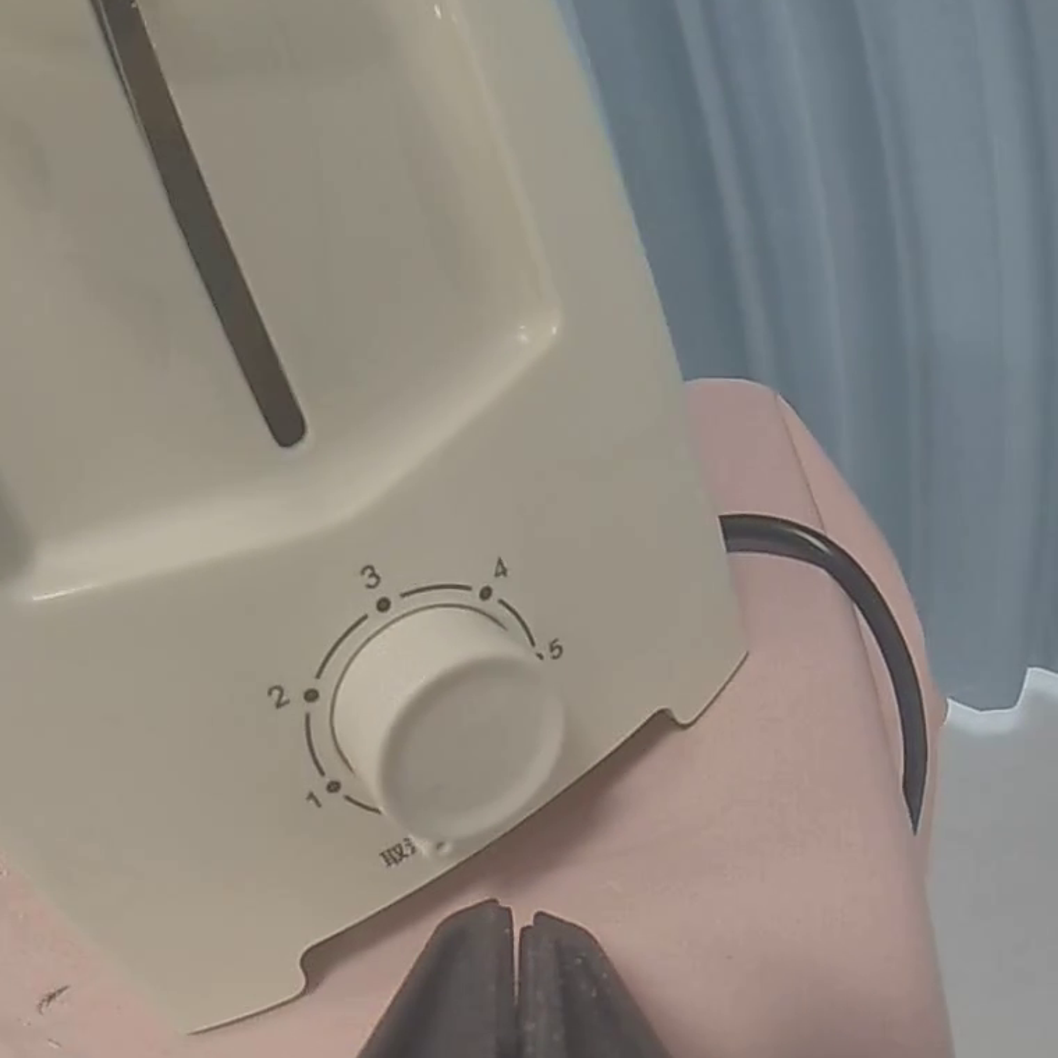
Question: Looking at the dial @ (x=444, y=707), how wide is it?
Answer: Just about 2.6cm.

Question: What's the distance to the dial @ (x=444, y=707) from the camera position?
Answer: That's 8.7cm.

